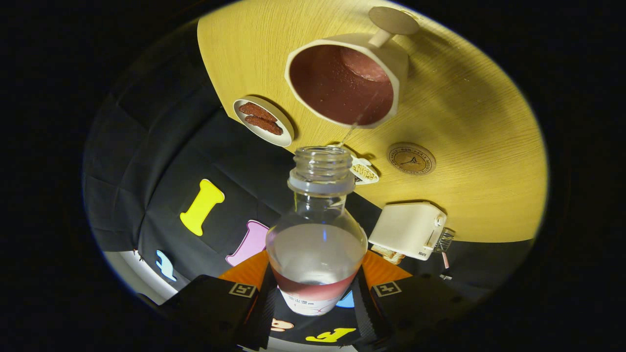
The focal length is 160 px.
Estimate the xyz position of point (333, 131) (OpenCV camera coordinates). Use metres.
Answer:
(0.033, -0.120, 0.313)

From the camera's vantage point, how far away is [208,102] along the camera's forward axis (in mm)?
635

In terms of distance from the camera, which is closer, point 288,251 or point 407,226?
point 288,251

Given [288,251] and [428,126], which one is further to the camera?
[428,126]

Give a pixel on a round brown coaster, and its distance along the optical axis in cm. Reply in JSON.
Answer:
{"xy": [411, 158], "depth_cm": 24.0}

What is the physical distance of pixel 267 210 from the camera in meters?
0.63

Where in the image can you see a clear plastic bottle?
(317, 235)

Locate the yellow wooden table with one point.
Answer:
(465,112)

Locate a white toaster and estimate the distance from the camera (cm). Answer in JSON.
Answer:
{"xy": [408, 229], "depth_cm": 31.5}

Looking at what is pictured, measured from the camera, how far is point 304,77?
0.305 ft

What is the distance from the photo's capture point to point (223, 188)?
2.076ft

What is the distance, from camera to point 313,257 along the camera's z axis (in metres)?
0.07

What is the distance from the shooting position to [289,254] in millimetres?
75

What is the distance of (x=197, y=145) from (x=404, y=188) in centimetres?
95.9

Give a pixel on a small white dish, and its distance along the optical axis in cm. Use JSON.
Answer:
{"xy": [282, 139], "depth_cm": 43.8}

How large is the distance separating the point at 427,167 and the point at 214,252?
870 mm

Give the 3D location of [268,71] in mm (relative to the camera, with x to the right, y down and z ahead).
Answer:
(-85, -222, 205)

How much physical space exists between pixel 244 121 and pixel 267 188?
12.85 inches

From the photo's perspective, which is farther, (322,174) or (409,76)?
(409,76)

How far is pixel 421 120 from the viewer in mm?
162

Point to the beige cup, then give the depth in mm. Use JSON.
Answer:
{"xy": [350, 78], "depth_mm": 122}

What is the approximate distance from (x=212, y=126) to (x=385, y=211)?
3.087 feet

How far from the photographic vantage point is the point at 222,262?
0.57 metres
